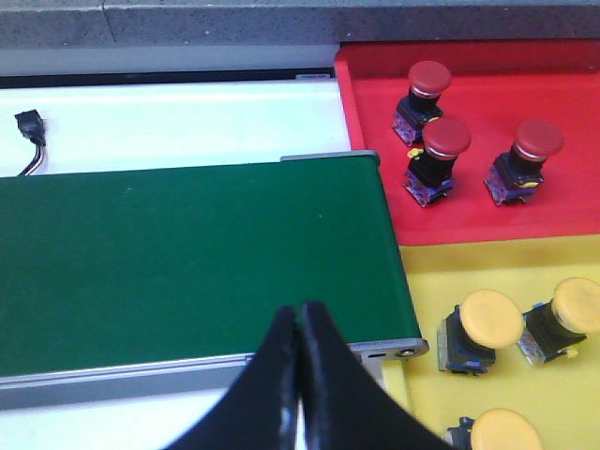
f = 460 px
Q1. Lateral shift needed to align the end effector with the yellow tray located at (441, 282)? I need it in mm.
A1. right: 113

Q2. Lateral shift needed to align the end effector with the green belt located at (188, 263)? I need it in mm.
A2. left: 77

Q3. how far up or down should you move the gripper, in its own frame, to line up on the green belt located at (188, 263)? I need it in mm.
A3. down: 69

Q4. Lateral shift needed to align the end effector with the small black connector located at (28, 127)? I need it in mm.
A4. left: 263

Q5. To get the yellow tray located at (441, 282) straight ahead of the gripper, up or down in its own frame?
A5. down

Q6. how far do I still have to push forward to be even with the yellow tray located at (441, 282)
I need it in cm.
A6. 23.9

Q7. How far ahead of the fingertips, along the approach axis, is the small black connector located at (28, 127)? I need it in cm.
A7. 34.8

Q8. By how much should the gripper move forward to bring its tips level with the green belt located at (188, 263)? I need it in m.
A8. 0.180

